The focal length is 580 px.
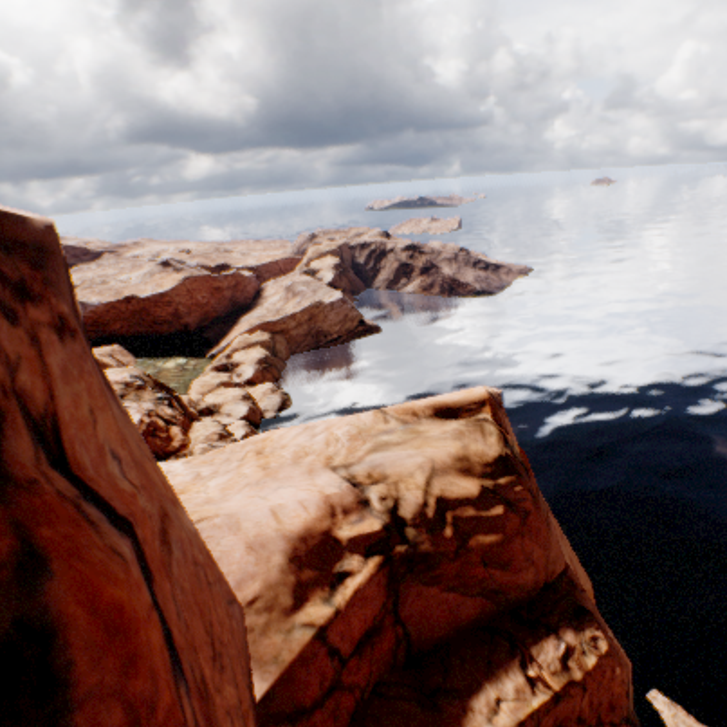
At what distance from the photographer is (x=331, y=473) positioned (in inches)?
686

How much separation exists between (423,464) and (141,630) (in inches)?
596

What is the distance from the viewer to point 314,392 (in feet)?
251

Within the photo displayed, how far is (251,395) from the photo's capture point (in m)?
71.4

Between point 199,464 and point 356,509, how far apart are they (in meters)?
6.57

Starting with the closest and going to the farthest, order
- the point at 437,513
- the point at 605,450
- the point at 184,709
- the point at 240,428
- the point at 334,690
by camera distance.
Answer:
the point at 184,709 < the point at 334,690 < the point at 437,513 < the point at 605,450 < the point at 240,428

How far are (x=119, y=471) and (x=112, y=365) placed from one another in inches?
2924

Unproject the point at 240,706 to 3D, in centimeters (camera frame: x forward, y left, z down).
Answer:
(637, 139, 394)

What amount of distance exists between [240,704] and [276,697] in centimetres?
577

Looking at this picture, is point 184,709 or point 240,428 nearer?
point 184,709

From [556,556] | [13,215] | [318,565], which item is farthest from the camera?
[556,556]

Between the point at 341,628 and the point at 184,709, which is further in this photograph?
the point at 341,628

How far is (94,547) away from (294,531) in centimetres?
1174

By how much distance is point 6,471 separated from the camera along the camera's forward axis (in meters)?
3.25

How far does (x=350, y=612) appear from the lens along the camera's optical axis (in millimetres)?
13341

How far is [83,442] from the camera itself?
4.49 meters

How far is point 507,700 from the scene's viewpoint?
13.6 m

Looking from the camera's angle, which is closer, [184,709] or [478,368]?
[184,709]

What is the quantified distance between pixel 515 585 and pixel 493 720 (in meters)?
4.24

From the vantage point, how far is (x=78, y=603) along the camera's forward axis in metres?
2.73

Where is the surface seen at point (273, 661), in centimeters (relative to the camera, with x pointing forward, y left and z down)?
(1174, 187, 629)

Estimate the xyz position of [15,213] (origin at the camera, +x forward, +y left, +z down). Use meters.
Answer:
(4.76, 2.55, -1.06)

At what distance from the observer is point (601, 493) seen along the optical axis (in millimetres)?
47061
